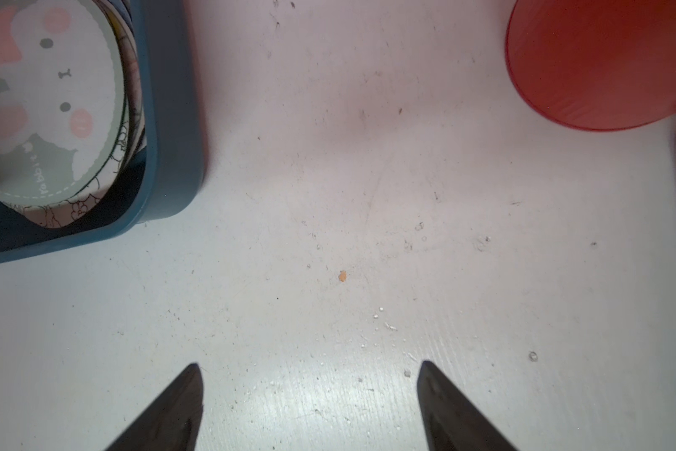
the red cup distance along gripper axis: 58 millimetres
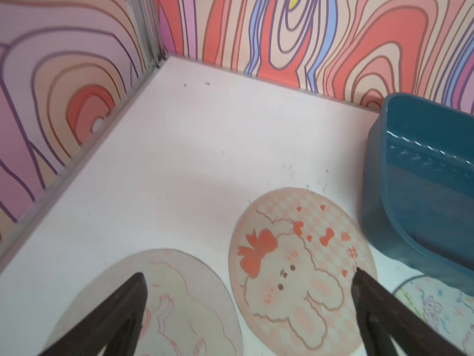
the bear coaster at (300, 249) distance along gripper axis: 123 millimetres
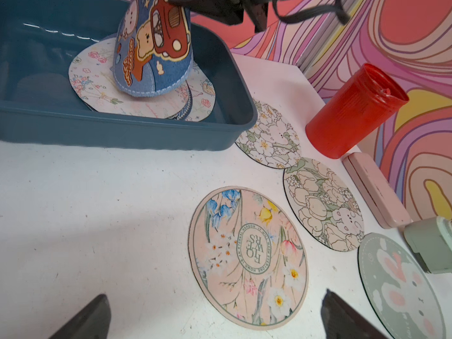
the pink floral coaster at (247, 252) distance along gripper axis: 153 millimetres
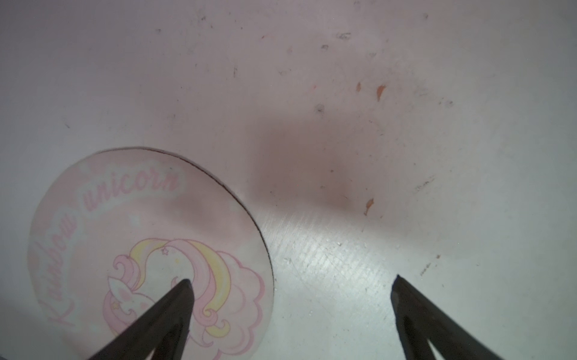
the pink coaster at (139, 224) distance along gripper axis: 47 millimetres
